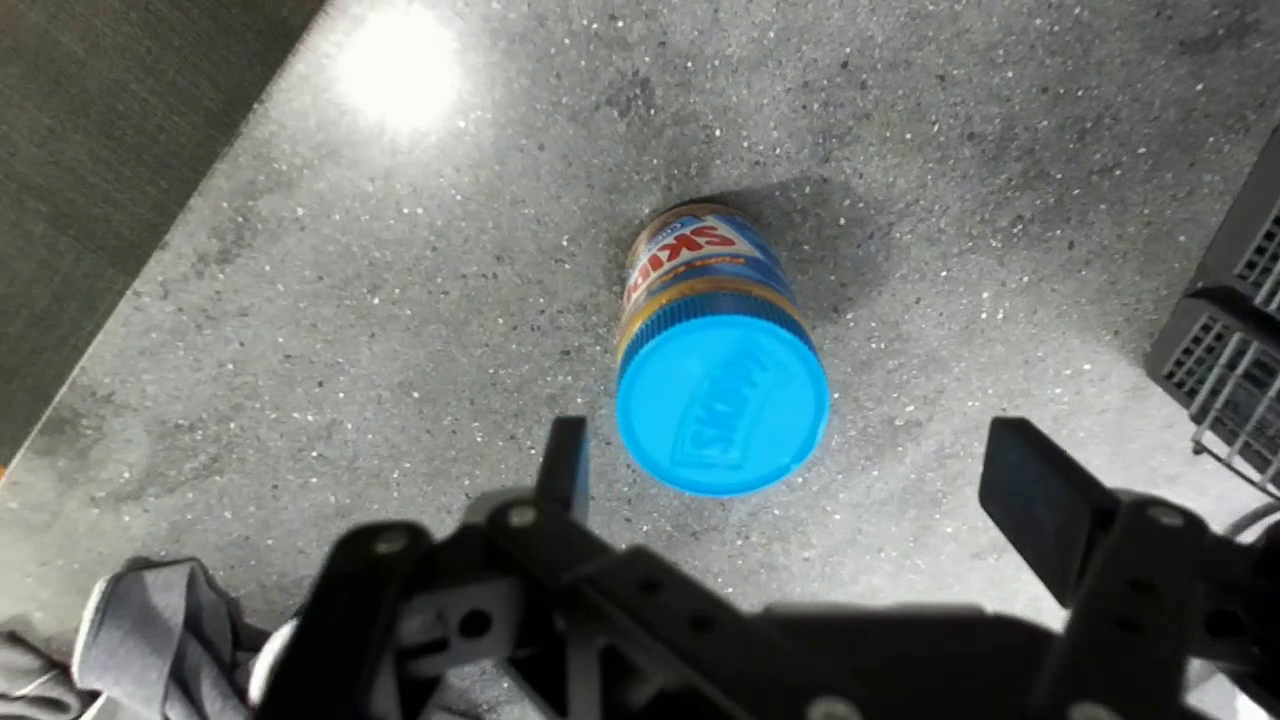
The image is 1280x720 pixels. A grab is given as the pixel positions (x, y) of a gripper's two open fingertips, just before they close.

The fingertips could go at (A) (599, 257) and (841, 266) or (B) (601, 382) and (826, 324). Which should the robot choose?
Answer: B

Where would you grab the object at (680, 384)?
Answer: [[594, 389], [839, 348]]

